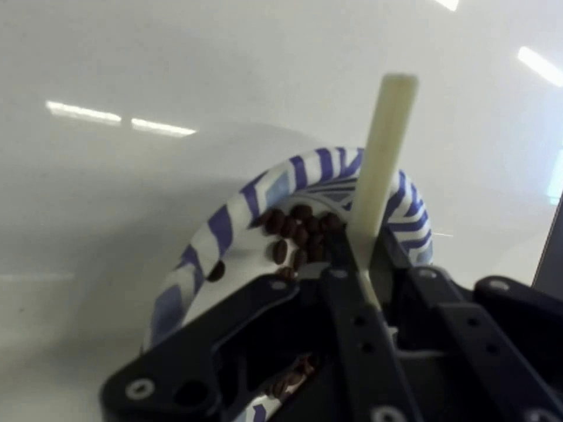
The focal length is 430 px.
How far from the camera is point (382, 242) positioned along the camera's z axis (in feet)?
0.506

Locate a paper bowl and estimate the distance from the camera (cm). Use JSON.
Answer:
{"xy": [221, 230], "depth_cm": 13.7}

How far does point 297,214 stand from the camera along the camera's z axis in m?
0.192

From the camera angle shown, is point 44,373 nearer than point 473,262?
Yes

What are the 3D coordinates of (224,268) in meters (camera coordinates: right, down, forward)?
(-0.023, 0.024, 0.178)

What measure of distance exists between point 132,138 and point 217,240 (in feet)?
0.141

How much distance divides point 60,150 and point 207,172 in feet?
0.164

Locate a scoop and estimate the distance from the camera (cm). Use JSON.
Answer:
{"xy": [386, 147], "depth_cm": 13.8}

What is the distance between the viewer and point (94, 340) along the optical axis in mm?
149

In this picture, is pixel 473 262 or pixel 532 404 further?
pixel 473 262

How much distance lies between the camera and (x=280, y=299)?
114 mm

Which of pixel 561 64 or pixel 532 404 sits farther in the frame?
pixel 561 64

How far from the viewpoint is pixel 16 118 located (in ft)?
0.387

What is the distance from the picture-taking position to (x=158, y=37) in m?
0.135

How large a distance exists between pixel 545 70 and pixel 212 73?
0.274 metres

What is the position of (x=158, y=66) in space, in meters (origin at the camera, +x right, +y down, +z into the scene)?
(-0.039, -0.046, 0.138)

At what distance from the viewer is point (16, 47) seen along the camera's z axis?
114 millimetres

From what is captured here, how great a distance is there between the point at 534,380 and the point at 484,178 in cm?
24.5

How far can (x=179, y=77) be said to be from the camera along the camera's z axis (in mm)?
143
